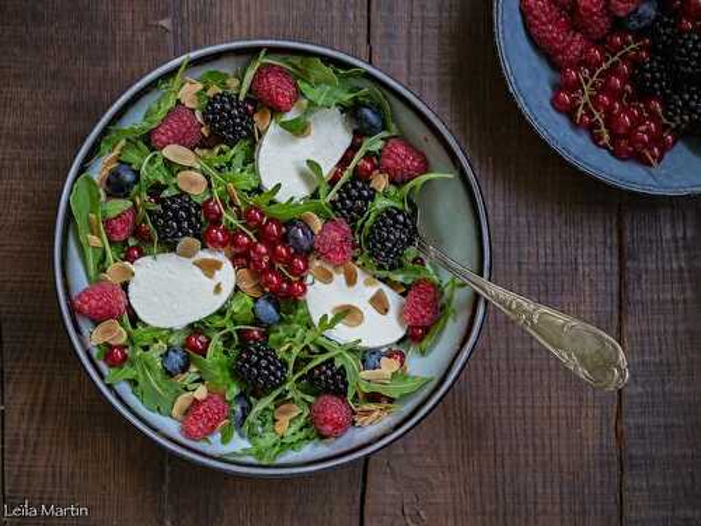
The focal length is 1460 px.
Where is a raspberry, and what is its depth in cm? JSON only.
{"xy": [101, 302], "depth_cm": 66.1}
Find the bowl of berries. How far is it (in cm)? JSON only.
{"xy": [269, 255], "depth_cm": 67.8}
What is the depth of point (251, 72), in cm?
67.2
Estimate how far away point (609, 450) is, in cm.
73.7
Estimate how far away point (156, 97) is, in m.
0.67
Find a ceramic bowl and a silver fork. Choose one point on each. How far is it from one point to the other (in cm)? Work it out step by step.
Ceramic bowl: at (440, 222), depth: about 68.6 cm
Silver fork: at (546, 327), depth: about 62.8 cm
Offset in the image plane: about 6.3 cm
Depth offset = 68.6 - 62.8 = 5.8 cm
Distance = sqrt(offset in the image plane^2 + depth offset^2) = sqrt(6.3^2 + 5.8^2) = 8.6 cm
